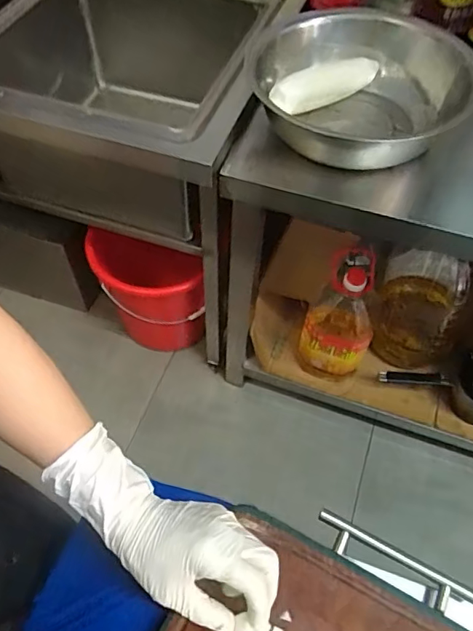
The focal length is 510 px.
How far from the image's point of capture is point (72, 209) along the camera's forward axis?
1.07 meters

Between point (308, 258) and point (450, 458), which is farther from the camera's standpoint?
point (450, 458)

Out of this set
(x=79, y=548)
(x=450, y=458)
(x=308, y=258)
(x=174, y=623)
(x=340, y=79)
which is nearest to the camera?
(x=174, y=623)

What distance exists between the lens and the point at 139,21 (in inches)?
50.65

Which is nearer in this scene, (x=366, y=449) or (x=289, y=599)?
(x=289, y=599)

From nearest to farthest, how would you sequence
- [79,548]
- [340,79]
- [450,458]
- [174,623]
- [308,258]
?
[174,623] < [79,548] < [340,79] < [308,258] < [450,458]

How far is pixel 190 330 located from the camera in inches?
55.48

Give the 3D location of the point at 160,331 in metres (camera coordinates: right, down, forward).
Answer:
(-0.219, 0.049, 1.449)

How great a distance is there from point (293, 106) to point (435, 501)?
1.07 m

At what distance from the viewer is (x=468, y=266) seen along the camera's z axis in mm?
1175

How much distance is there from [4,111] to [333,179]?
1.799ft

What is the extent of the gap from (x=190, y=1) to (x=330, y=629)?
1247mm

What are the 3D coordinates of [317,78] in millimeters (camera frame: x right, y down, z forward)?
(135, -395, 877)

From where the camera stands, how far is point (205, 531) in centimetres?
35.6

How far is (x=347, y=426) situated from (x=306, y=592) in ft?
3.21

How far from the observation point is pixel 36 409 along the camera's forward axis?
1.201 feet

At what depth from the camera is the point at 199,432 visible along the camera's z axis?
1476 millimetres

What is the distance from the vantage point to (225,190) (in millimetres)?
832

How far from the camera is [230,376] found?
142.9 centimetres

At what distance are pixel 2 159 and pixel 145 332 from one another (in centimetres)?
61.2

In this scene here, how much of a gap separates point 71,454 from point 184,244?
0.73 meters

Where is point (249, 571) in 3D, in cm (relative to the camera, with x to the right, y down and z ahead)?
(0.9, 18.4, 35.5)

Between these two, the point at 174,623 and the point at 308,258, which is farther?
the point at 308,258
